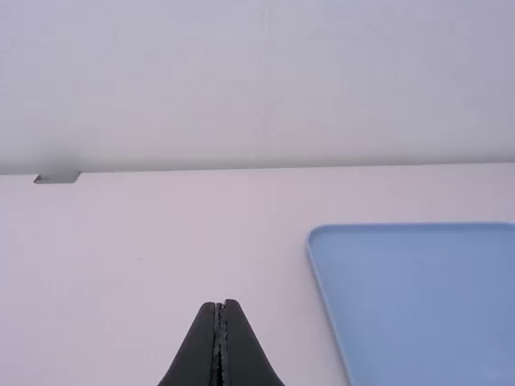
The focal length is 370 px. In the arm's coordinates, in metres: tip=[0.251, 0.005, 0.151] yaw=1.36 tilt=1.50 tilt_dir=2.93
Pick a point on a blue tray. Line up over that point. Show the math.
Blue tray: pixel (418, 295)
Going straight down, the gripper lands: below the image
Gap right in the image ~ 0.190 m
Gap up in the image ~ 0.188 m
Image right, in the arm's axes = (cos(yaw), sin(yaw)) = (cos(1.36), sin(1.36)) = (0.209, 0.978)
Image up, in the arm's axes = (-sin(yaw), cos(yaw)) = (-0.978, 0.209)
Move = gap right * image right + gap up * image up = 0.190 * (0.209, 0.978) + 0.188 * (-0.978, 0.209) = (-0.144, 0.225) m
New position = tip + move = (0.251, 0.005) + (-0.144, 0.225) = (0.107, 0.230) m
Distance to move = sqrt((-0.144)**2 + 0.225**2) = 0.267 m
Lined up to begin with (within 0.02 m)? 0.267 >= 0.02, so no
